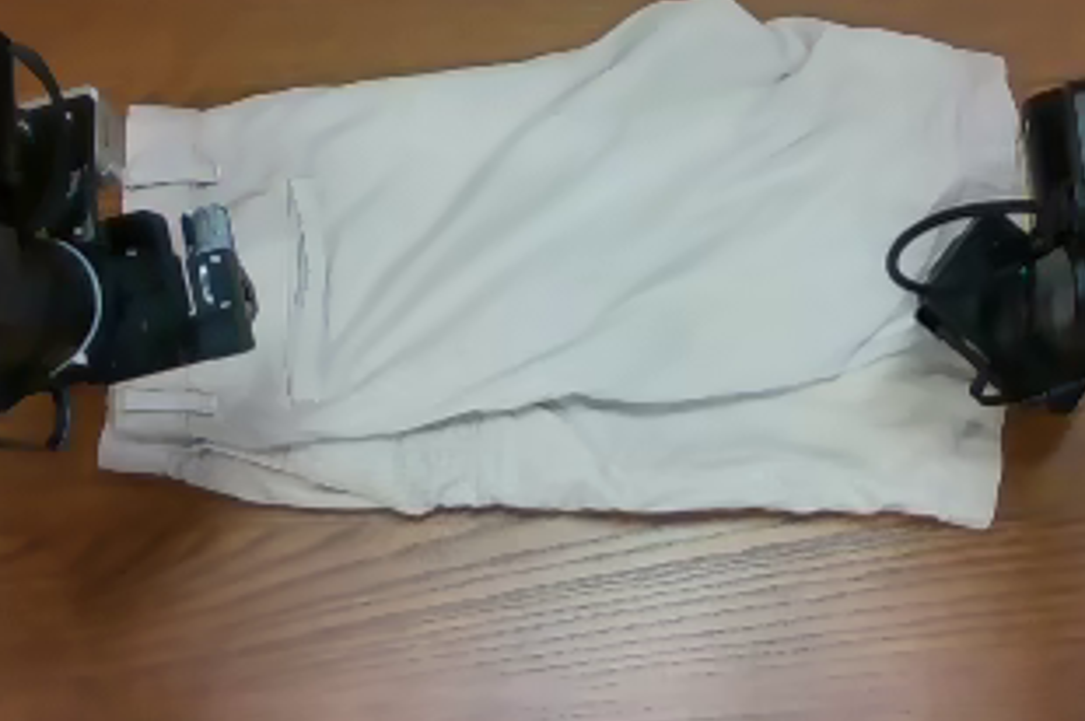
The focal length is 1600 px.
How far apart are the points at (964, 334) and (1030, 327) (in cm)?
5.2
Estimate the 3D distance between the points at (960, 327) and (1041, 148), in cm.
11.5
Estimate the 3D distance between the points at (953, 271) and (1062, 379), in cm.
8.2
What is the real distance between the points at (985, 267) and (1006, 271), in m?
0.016
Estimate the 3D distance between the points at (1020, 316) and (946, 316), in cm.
4.8
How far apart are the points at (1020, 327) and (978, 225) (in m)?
0.071
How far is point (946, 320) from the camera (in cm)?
83.5
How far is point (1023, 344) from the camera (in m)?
0.806
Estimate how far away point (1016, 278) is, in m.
0.805
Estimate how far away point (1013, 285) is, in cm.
80.5
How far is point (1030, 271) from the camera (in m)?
0.792
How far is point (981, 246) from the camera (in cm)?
84.3
